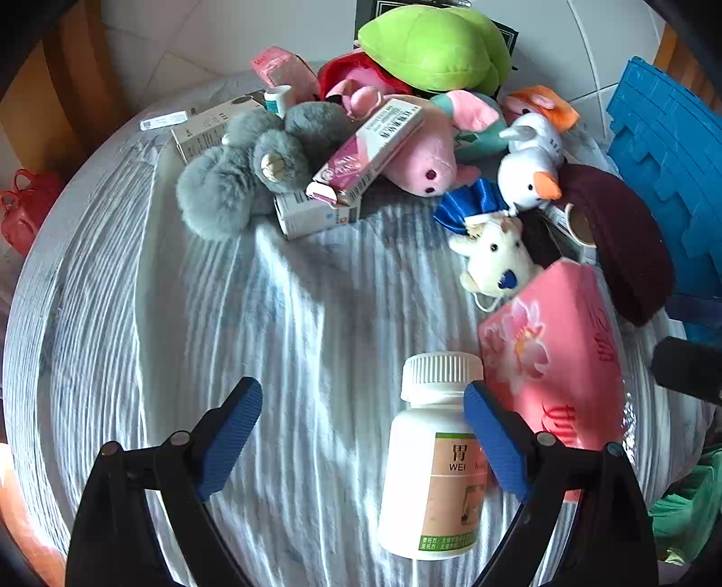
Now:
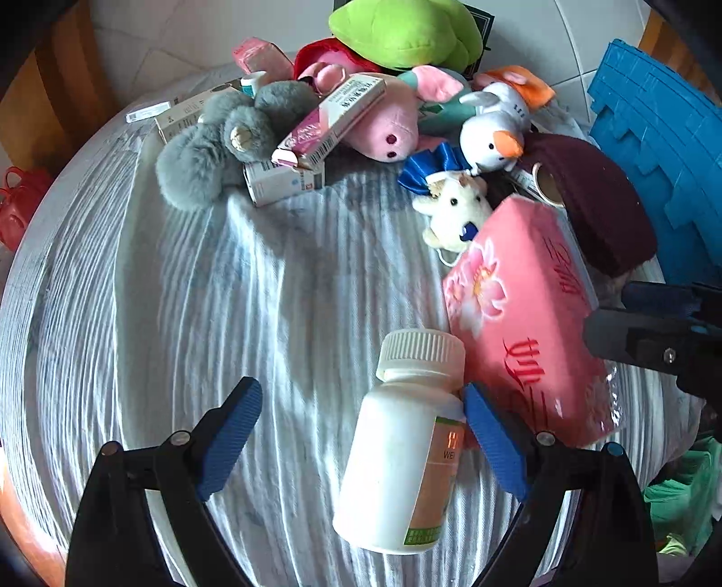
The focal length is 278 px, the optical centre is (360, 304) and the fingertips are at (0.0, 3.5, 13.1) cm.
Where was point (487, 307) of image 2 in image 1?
[528, 368]
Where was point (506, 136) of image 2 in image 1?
[546, 178]
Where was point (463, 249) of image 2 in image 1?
[500, 296]
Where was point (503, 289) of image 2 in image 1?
[546, 353]
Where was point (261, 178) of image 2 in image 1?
[295, 211]
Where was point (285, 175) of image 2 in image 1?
[320, 210]
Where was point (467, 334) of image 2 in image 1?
[503, 387]
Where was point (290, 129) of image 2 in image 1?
[326, 159]
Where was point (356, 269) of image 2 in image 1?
[395, 314]
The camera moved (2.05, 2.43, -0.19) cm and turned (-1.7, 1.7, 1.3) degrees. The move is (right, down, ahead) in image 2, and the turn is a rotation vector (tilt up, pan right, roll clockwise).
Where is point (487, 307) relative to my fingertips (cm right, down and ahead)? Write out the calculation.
Same point in image 1: (528, 368)
Lens distortion: too large to triangulate
Depth by eye ≈ 12.2 cm
Right of the camera ≈ 6.0 cm
Down from the camera ≈ 0.1 cm
From the fingertips = (right, down, depth) − fingertips = (6.0, 0.1, 12.2) − (0.0, 3.5, 13.1) = (6.0, -3.4, -0.9) cm
Between the fingers? no
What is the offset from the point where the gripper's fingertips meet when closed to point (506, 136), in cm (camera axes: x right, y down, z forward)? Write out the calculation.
Same point in image 1: (546, 178)
Lens distortion: too large to triangulate
Depth by eye ≈ 15.5 cm
Right of the camera ≈ 10.7 cm
Down from the camera ≈ -12.3 cm
From the fingertips = (right, down, depth) − fingertips = (10.7, -12.3, 15.5) − (0.0, 3.5, 13.1) = (10.7, -15.8, 2.4) cm
Between the fingers? no
